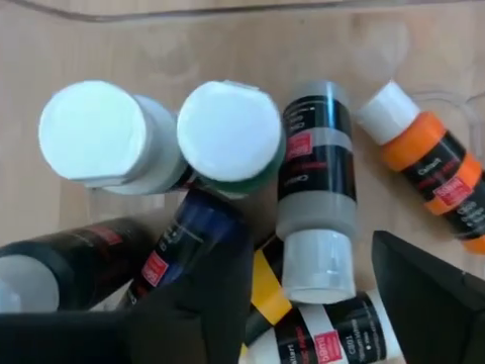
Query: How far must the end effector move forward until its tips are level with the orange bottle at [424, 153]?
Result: 2.0 inches along the approach axis.
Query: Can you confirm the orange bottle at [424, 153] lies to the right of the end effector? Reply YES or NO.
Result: YES.
